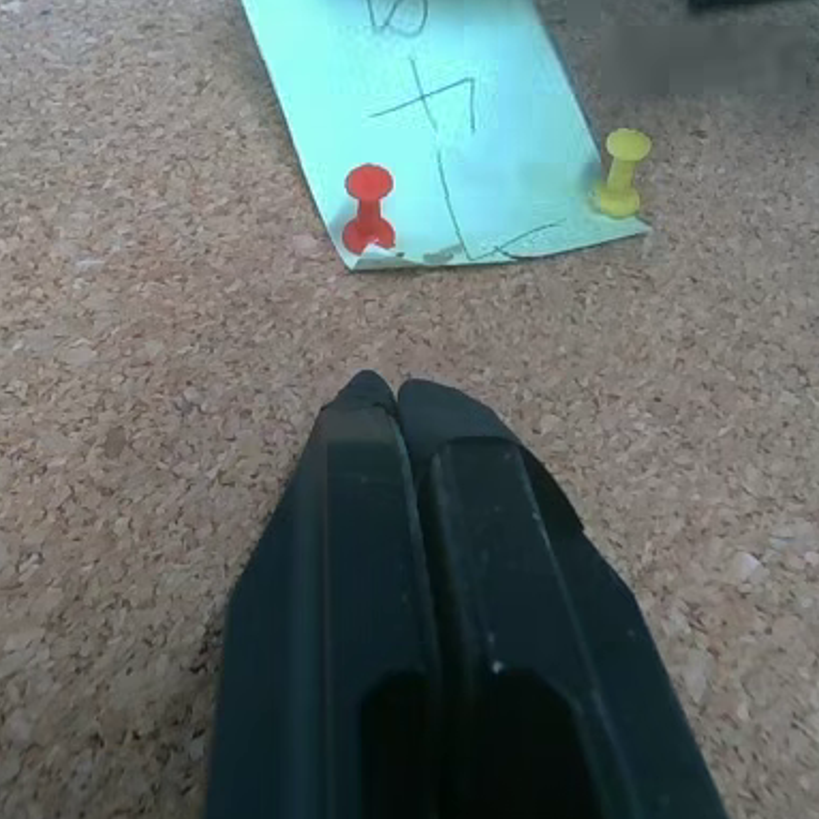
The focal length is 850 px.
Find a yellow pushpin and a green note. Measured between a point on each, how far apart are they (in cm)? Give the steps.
Yellow pushpin: at (621, 174), depth ≈ 13.4 cm
Green note: at (433, 86), depth ≈ 15.0 cm
Gap in the image plane ≈ 3.4 cm
Depth gap = 15.0 - 13.4 = 1.6 cm
Distance = √(gap in the image plane² + depth gap²) = √(3.4² + 1.6²) = 3.8 cm
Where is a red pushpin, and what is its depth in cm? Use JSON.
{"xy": [368, 206], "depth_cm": 12.3}
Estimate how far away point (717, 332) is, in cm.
12.5
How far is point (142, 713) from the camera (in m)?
0.084
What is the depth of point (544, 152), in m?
0.145
